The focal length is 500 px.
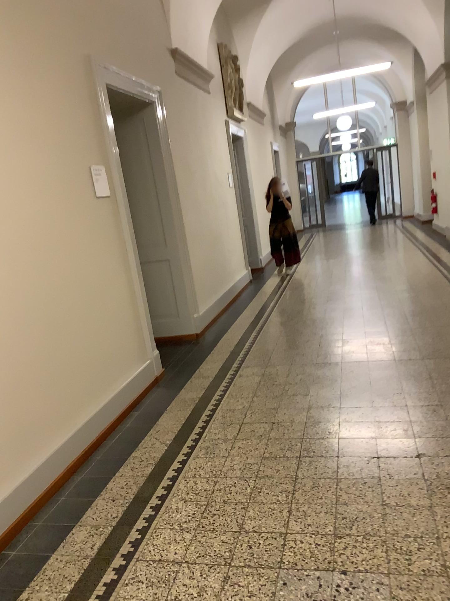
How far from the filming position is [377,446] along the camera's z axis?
2.66 metres

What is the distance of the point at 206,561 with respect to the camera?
2006mm

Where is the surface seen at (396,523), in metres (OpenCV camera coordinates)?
(0.70, 0.93, 2.06)

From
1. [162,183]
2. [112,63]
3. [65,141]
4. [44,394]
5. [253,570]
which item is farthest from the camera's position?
[162,183]

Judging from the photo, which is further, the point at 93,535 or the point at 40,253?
the point at 40,253

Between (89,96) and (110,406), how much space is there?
2166 millimetres

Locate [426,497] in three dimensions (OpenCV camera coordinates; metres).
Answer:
(0.88, 0.87, 2.20)

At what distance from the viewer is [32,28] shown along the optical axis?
295 cm

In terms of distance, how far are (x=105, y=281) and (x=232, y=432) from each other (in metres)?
1.38

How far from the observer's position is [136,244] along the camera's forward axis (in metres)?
4.90

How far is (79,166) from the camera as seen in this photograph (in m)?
3.33

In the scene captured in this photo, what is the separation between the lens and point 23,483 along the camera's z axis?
2.48m

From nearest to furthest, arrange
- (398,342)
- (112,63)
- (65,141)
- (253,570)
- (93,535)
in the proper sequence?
(253,570)
(93,535)
(65,141)
(112,63)
(398,342)

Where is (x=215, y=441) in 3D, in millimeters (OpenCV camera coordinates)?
(-61, 849, 2975)

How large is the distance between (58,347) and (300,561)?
1.76 metres

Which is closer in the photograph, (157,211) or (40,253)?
(40,253)

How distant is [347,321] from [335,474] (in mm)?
2639

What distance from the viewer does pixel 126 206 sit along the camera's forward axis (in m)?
3.93

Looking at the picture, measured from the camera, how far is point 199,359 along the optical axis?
14.8ft

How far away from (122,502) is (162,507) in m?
0.22

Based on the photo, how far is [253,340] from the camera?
4793 mm

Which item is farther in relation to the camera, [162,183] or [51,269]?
[162,183]

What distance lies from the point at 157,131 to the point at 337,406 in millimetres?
3151
